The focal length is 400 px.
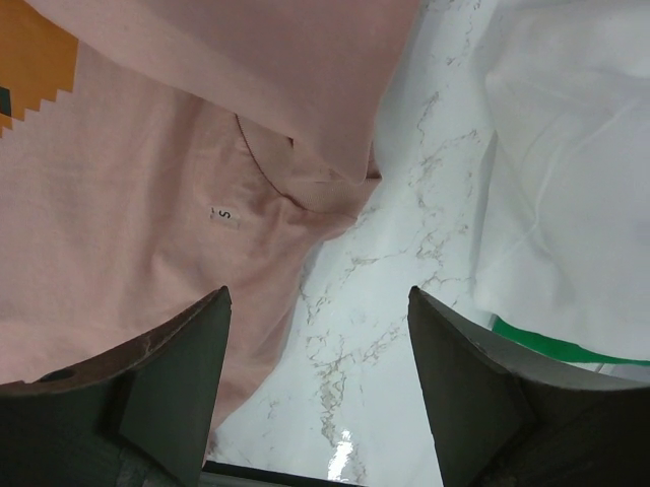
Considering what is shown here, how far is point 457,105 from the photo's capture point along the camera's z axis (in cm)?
22.0

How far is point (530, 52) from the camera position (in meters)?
0.181

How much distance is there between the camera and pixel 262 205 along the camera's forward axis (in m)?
0.225

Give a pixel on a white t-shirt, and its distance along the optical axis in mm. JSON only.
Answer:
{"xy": [569, 203], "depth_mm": 188}

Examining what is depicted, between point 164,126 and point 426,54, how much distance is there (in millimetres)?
142

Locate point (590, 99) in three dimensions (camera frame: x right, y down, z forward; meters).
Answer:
(0.120, -0.065, 0.176)

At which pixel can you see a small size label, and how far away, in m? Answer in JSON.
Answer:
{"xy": [221, 216], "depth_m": 0.230}

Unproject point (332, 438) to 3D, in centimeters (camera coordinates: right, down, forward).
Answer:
(0.8, 15.5, 31.5)

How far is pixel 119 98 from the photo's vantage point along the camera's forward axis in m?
0.203

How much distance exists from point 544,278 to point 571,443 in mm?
178

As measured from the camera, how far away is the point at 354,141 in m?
0.205

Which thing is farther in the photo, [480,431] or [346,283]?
[346,283]

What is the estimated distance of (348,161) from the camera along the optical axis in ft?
0.681

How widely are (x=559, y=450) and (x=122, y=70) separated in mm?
229

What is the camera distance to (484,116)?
22.3cm

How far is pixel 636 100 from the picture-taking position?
0.173 m

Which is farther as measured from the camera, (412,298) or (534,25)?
(534,25)

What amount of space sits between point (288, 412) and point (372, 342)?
88mm

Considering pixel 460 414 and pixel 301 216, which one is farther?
pixel 301 216
